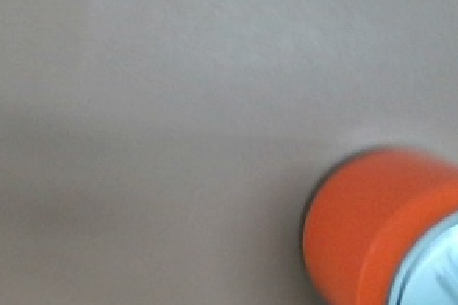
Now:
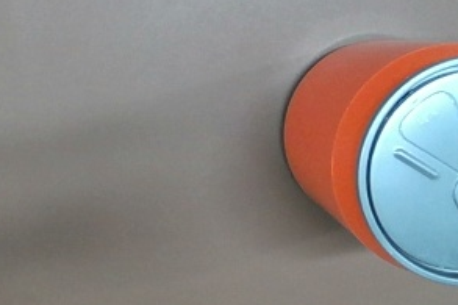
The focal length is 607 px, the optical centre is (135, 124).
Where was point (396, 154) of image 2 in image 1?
[438, 274]
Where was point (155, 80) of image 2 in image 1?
[204, 116]
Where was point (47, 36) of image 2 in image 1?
[116, 37]
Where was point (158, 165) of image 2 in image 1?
[177, 198]
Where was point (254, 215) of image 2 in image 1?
[250, 278]
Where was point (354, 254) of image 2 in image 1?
out of view
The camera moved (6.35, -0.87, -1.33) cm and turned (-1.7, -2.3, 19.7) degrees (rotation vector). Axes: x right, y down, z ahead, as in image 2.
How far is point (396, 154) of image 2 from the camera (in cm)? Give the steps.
Match in image 1: (438, 274)
Lens distortion: small
With the camera's turn undone = (438, 274) rotated by (1.7, 2.3, -19.7) degrees = (498, 142)
Shift in x = 498 - 396 = 102 px
Pixels from centre = 498 - 135 = 363 px
Depth = (focal length * move right - pixels from centre * move ahead) / shift = (607 * 6.35 - 363 * (-1.33)) / 102 = (3854.45 - (-482.79)) / 102 = 4337.24 / 102 = 42.5 cm
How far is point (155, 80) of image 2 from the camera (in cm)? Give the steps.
Match in image 1: (204, 116)
Lens distortion: small
With the camera's turn undone = (204, 116) rotated by (1.7, 2.3, -19.7) degrees = (219, 71)
Shift in x = 219 - 155 = 64 px
Pixels from centre = 219 - 135 = 84 px
Depth = (focal length * move right - pixels from centre * move ahead) / shift = (607 * 6.35 - 84 * (-1.33)) / 64 = (3854.45 - (-111.72)) / 64 = 3966.17 / 64 = 62.0 cm
